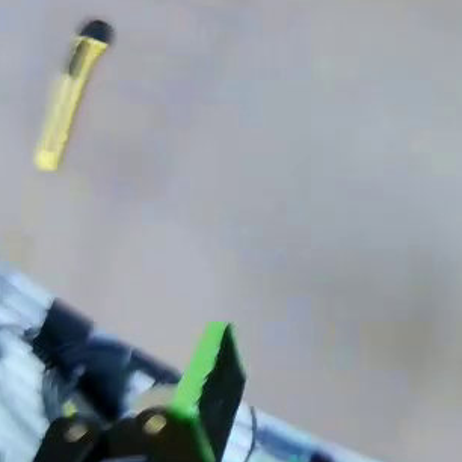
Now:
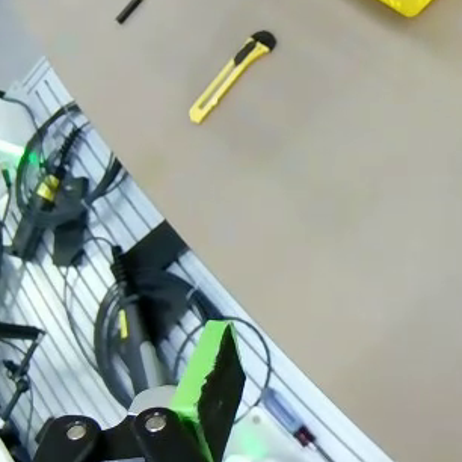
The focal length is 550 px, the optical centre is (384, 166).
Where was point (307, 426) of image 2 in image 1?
[319, 451]
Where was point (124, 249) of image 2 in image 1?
[35, 331]
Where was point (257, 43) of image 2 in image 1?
[90, 40]
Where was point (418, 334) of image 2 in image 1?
[424, 346]
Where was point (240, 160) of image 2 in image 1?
[123, 201]
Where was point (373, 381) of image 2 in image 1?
[390, 415]
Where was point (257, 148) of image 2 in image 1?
[137, 179]
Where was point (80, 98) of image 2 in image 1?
out of view
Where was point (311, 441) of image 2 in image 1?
out of view
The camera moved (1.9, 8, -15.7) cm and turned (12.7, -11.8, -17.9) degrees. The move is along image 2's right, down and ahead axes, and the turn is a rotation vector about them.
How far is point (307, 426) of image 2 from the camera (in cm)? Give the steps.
Same point in image 1: (319, 451)
Lens distortion: too large to triangulate
Estimated depth ≈ 64.5 cm
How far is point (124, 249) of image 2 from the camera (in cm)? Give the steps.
Same point in image 1: (35, 331)
Lens distortion: too large to triangulate
Estimated depth ≈ 78.5 cm
